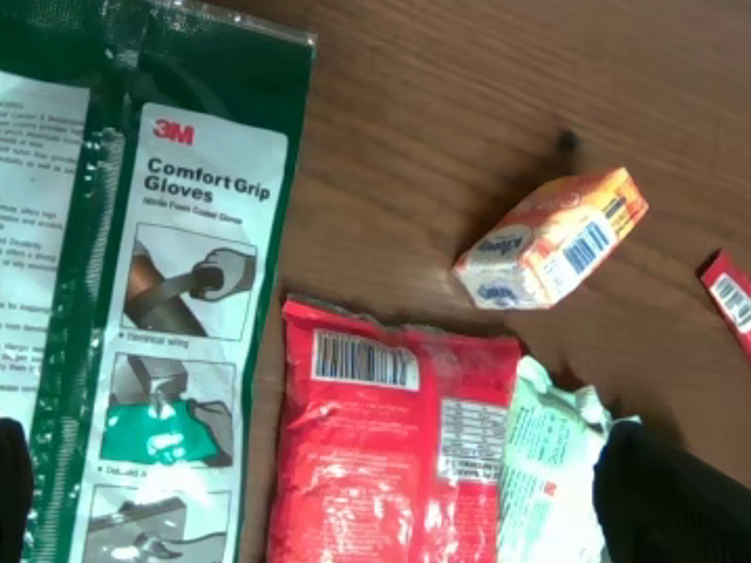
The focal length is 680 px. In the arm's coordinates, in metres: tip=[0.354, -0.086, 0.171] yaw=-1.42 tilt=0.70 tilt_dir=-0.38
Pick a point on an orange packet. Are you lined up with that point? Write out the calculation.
Orange packet: pixel (565, 227)
Where the gripper would land if it went straight down: (127, 365)
Offset right in the image: about 0.169 m
Offset up in the image: about 0.055 m
Image right, in the arm's axes = (cos(yaw), sin(yaw)) = (cos(-1.42), sin(-1.42)) = (0.150, -0.989)
Image up, in the arm's axes = (-sin(yaw), cos(yaw)) = (0.989, 0.150)
Move = offset right * image right + offset up * image up = 0.169 * (0.150, -0.989) + 0.055 * (0.989, 0.150) = (0.080, -0.159) m
Target = tip + move = (0.354, -0.086) + (0.080, -0.159) = (0.434, -0.245) m
Length of the move = sqrt(0.080^2 + (-0.159)^2) = 0.178 m
Lined up (within 0.02 m)? 0.178 >= 0.02, so no
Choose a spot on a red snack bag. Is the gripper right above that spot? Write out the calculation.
Red snack bag: pixel (398, 392)
Where the gripper would land if it went straight down: (127, 365)
Offset right in the image: about 0.100 m
Offset up in the image: about -0.011 m
Image right, in the arm's axes = (cos(yaw), sin(yaw)) = (cos(-1.42), sin(-1.42)) = (0.150, -0.989)
Image up, in the arm's axes = (-sin(yaw), cos(yaw)) = (0.989, 0.150)
Move = offset right * image right + offset up * image up = 0.100 * (0.150, -0.989) + (-0.011) * (0.989, 0.150) = (0.004, -0.101) m
Target = tip + move = (0.354, -0.086) + (0.004, -0.101) = (0.358, -0.187) m
Length of the move = sqrt(0.004^2 + (-0.101)^2) = 0.101 m
Lined up (within 0.02 m)? 0.101 >= 0.02, so no
